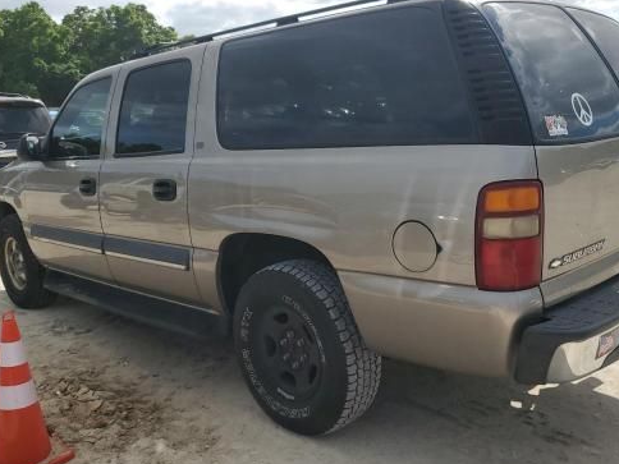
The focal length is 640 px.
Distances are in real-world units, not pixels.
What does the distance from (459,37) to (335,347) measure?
1349 millimetres

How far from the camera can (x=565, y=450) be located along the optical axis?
2.81m

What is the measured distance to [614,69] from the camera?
286cm

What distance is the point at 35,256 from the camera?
199 inches

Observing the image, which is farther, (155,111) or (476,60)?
(155,111)

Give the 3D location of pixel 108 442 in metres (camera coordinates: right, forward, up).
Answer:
(-0.97, 3.10, -1.01)

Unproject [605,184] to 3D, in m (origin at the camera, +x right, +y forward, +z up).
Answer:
(1.19, 2.51, 0.19)

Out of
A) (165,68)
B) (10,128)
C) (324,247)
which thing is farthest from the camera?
(10,128)

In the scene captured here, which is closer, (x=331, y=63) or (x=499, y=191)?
(x=499, y=191)

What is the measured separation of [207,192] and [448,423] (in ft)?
5.43

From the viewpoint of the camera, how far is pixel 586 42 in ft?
9.23

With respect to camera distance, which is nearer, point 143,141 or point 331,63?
point 331,63

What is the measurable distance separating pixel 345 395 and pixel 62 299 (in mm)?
3563

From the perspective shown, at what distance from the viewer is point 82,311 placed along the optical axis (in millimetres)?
5173

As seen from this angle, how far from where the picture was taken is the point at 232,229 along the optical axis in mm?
3108

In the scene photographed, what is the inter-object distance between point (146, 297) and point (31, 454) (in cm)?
124

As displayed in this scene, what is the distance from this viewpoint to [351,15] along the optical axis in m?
2.76

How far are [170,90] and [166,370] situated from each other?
1673 mm

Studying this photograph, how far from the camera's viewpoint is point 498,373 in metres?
2.34

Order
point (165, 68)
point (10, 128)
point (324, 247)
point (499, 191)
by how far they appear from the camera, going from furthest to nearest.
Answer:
point (10, 128) → point (165, 68) → point (324, 247) → point (499, 191)

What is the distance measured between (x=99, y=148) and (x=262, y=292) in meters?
1.74

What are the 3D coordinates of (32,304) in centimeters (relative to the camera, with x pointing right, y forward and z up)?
(-222, 521, -59)

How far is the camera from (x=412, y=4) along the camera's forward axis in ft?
8.33
